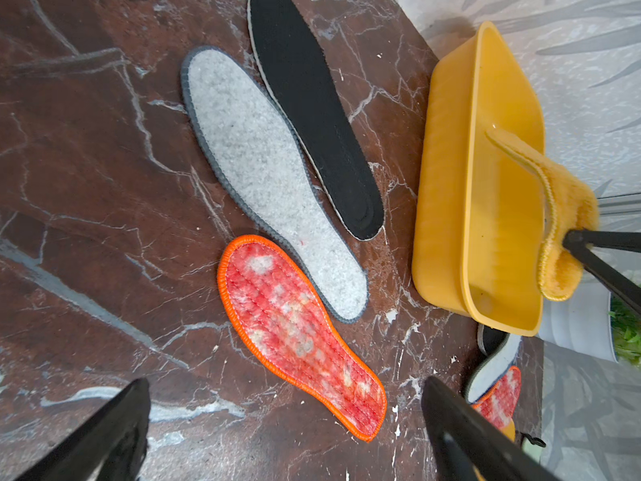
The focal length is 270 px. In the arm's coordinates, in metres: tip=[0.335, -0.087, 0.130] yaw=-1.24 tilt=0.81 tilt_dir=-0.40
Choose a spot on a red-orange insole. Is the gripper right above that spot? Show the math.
Red-orange insole: pixel (300, 332)
Going straight down, the gripper lands at: (192, 330)
Error right in the image ≈ 0.090 m
Error up in the image ≈ -0.012 m
Image right, in the arm's axes = (cos(yaw), sin(yaw)) = (cos(-1.24), sin(-1.24)) = (0.325, -0.946)
Image up, in the arm's axes = (-sin(yaw), cos(yaw)) = (0.946, 0.325)
Move = error right · image right + error up · image up = 0.090 · (0.325, -0.946) + (-0.012) · (0.946, 0.325) = (0.018, -0.089) m
Target = tip + move = (0.335, -0.087) + (0.018, -0.089) = (0.353, -0.176) m
Length of the move = √(0.018² + (-0.089)²) = 0.091 m
Lined up (within 0.02 m)? 0.091 ≥ 0.02, so no
